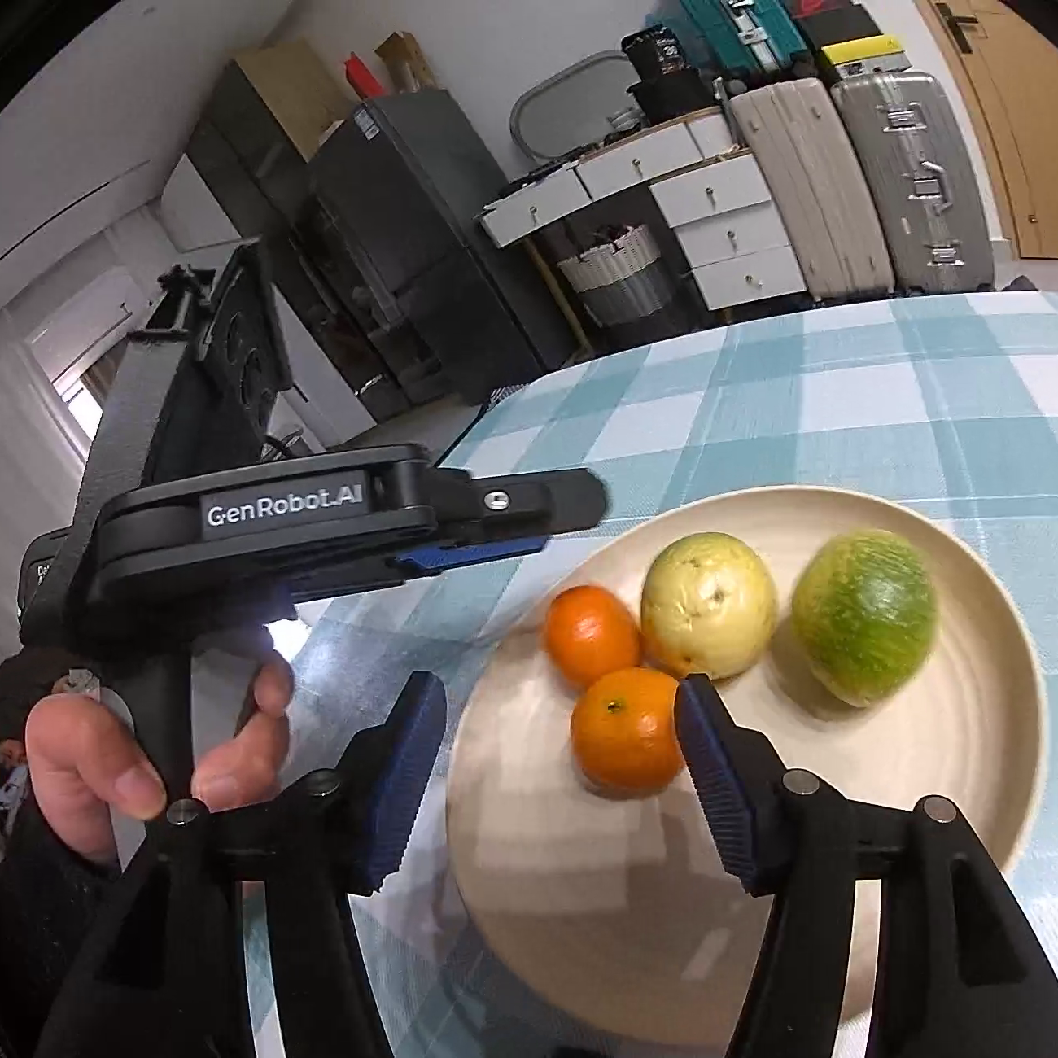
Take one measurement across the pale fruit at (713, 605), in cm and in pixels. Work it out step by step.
Physical size ≈ 4.5 cm
Edges: (640, 600), (777, 610)
Apparent size = √((777 − 640)² + (610 − 600)²) = 137 px
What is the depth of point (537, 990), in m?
0.095
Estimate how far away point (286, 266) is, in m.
2.010
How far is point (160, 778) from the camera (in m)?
0.091
